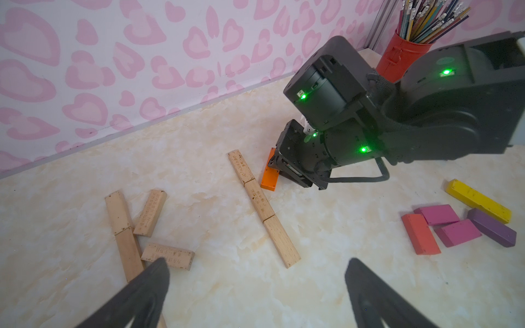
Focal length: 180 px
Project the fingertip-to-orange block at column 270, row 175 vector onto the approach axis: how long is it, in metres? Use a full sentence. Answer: Along where the gripper points, the separation between its tips and the orange block at column 270, row 175 is 0.249 m.
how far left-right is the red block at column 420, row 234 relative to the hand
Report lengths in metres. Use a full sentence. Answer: The left/right displacement of the red block at column 420, row 234 relative to the tool tip is 0.272 m to the right.
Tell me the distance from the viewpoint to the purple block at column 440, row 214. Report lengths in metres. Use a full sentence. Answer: The purple block at column 440, row 214 has a depth from the camera of 0.323 m.
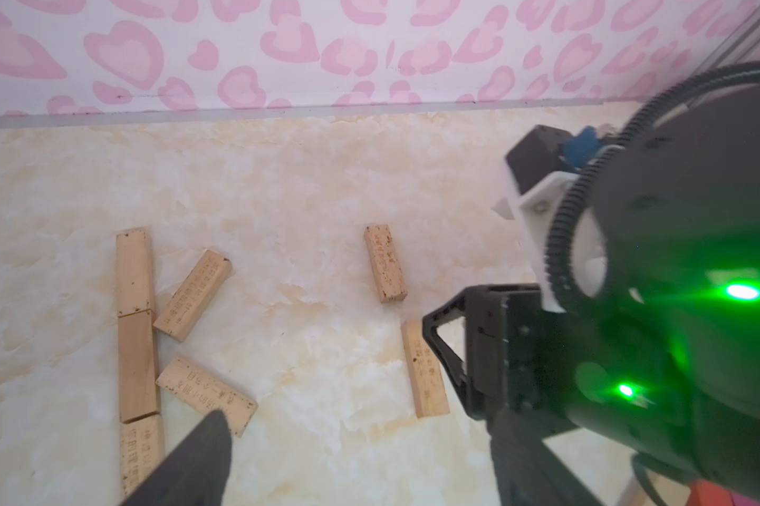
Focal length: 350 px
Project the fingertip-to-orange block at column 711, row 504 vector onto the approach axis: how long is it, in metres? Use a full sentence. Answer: Along where the gripper points, the separation between its tips and the orange block at column 711, row 504 is 0.097 m.
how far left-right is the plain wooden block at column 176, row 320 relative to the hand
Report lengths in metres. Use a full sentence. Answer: The left/right displacement of the plain wooden block at column 176, row 320 relative to the tool tip is 0.154 m to the left.
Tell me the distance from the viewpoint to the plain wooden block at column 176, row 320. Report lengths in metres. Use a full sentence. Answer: The plain wooden block at column 176, row 320 has a depth from the camera of 0.295 m.
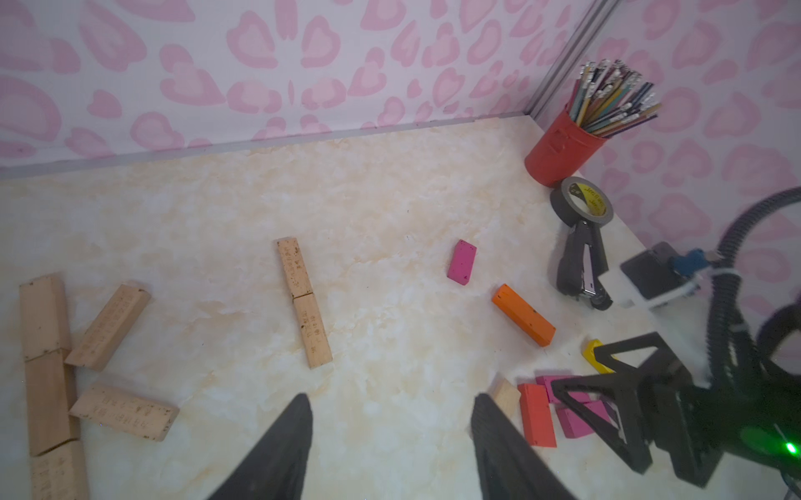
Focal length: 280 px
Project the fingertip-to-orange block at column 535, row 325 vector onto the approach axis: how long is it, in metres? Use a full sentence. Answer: Along where the gripper points, the separation between its tips and the orange block at column 535, row 325 is 0.234 m.
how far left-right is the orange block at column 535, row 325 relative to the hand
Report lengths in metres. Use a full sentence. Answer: The left/right displacement of the orange block at column 535, row 325 relative to the tool tip is 0.196 m to the right.
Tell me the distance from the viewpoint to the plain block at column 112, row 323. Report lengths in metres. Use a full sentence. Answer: The plain block at column 112, row 323 has a depth from the camera of 0.272 m.
